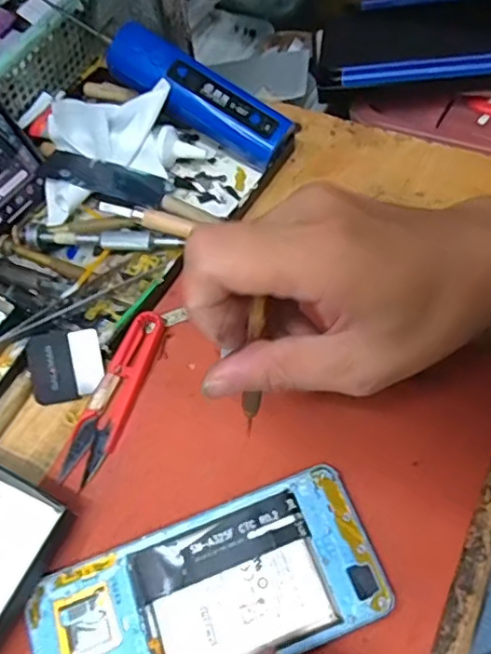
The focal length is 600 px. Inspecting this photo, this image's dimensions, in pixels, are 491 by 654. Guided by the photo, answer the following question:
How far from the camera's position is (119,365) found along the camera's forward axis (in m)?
0.332

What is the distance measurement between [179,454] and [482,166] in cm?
27.2

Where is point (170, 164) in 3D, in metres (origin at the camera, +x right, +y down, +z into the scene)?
(-0.051, -0.111, 0.406)

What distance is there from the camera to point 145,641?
0.263 meters

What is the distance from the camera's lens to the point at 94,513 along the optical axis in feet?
0.983

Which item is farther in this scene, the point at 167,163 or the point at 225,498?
the point at 167,163

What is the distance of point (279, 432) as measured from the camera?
0.311m

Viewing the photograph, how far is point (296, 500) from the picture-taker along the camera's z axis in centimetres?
28.7

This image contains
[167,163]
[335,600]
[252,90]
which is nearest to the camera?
[335,600]

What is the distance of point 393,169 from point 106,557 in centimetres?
29.9

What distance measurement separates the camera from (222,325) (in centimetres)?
21.8

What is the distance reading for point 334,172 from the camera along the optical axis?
411 mm

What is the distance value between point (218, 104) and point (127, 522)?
259 millimetres

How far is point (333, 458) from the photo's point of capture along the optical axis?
301 mm

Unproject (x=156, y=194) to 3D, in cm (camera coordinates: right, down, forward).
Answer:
(-5.9, -8.7, 39.4)

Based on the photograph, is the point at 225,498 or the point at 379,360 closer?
the point at 379,360

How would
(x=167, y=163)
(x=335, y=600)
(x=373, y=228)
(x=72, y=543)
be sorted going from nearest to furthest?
1. (x=373, y=228)
2. (x=335, y=600)
3. (x=72, y=543)
4. (x=167, y=163)

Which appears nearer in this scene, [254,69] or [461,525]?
[461,525]

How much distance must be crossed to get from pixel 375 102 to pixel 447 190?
0.432 ft

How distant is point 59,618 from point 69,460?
0.075 meters

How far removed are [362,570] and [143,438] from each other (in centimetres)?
12.7

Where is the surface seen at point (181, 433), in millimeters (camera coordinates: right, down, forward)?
(-34, 56, 318)

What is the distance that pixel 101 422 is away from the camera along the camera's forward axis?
1.050 feet
